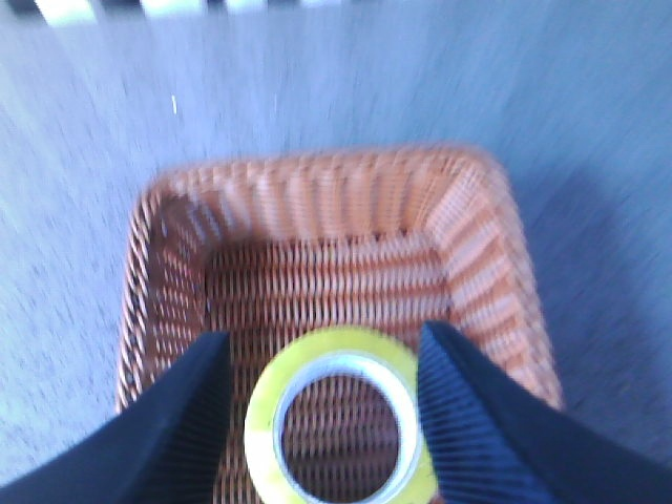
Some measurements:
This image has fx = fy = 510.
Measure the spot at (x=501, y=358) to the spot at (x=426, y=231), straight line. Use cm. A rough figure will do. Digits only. 11
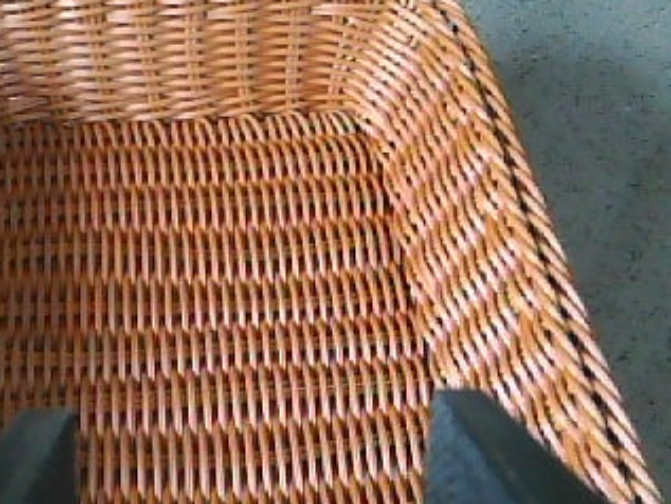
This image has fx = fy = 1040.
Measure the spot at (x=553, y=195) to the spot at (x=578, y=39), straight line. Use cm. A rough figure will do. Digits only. 11
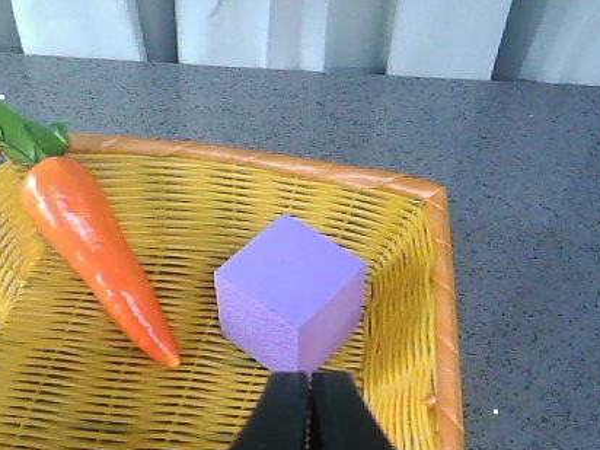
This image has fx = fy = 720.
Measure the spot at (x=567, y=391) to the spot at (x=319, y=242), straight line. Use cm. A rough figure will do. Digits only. 18
